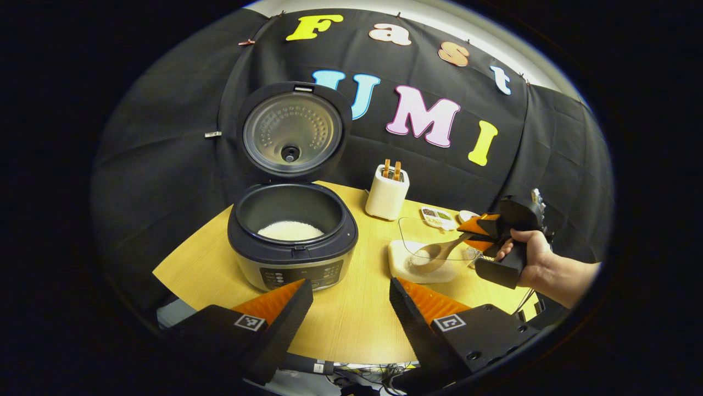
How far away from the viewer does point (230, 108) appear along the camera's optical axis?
64.5cm

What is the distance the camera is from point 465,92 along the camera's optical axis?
0.591 meters

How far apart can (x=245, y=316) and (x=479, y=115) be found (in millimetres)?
1124

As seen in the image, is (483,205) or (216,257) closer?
(216,257)

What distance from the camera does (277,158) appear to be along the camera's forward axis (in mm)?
349

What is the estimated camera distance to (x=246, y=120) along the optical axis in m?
0.250

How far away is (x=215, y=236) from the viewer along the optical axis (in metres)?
0.345

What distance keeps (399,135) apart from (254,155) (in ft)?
2.160

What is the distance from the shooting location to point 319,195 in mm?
384

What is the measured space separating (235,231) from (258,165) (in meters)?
0.181

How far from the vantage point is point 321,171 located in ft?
1.303

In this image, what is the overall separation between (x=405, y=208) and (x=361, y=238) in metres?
0.326

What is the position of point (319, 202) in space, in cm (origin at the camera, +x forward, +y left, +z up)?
(38.8, 7.0, -0.4)

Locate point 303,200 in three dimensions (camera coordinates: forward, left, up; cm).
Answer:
(39.5, 10.9, 0.1)

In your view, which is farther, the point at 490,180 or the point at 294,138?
the point at 490,180

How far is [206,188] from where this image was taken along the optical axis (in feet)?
2.260

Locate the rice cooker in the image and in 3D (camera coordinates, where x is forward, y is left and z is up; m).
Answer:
(292, 242), at (0.225, 0.080, -0.065)

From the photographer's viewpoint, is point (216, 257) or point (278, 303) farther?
point (216, 257)

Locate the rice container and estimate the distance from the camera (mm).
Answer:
[419,263], 329 mm

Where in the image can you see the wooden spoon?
(439, 254)
